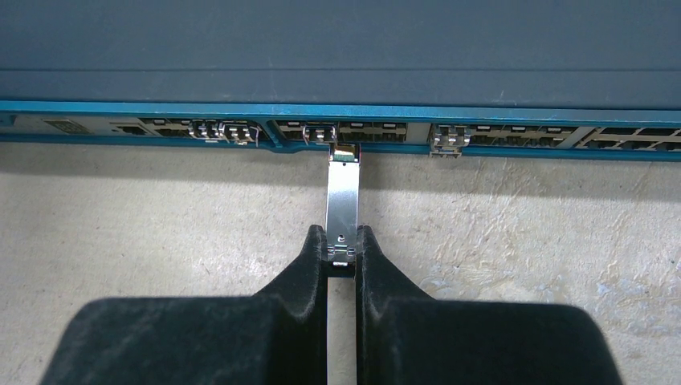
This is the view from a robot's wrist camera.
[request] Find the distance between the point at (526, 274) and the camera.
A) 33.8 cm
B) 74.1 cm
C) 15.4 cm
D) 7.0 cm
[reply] C
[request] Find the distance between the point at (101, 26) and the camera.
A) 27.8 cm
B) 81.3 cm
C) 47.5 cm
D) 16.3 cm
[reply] D
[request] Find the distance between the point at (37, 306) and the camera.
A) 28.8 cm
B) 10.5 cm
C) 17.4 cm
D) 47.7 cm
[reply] C
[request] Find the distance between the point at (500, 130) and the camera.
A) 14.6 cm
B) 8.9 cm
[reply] A
